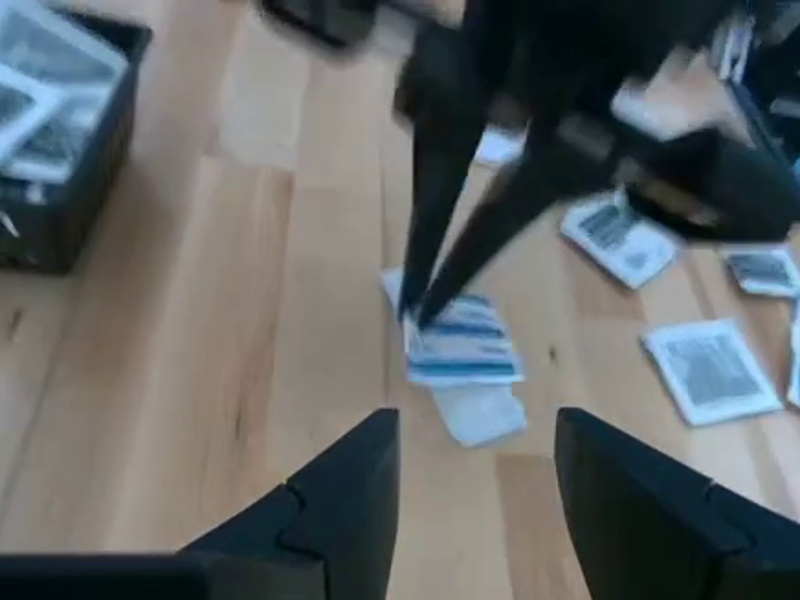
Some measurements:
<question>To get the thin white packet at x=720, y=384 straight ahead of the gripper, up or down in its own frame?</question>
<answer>down</answer>
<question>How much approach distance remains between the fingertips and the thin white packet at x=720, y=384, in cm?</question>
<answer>16.0</answer>
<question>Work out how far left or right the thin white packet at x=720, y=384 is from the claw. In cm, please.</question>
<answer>12.8 to the right</answer>
